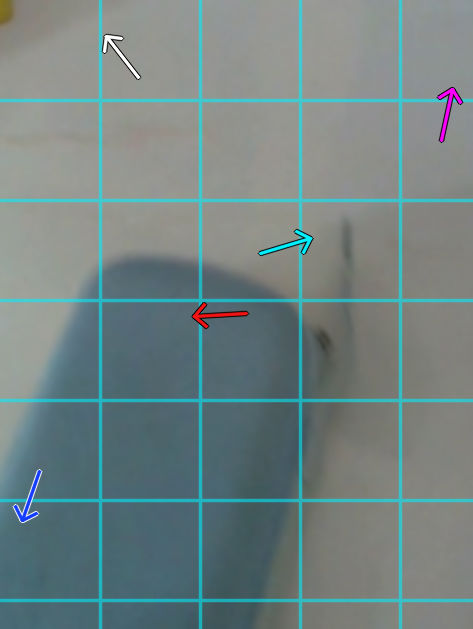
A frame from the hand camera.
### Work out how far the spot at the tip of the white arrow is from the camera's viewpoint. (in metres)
Approximately 0.277 m.

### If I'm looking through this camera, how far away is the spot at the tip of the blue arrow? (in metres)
Maybe 0.158 m.

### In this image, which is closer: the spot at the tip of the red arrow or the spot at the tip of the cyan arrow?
That would be the spot at the tip of the red arrow.

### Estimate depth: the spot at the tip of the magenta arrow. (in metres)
I'd estimate 0.259 m.

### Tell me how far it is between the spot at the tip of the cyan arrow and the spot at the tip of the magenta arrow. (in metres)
It's about 0.095 m.

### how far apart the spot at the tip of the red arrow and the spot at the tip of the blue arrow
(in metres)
They're about 0.075 m apart.

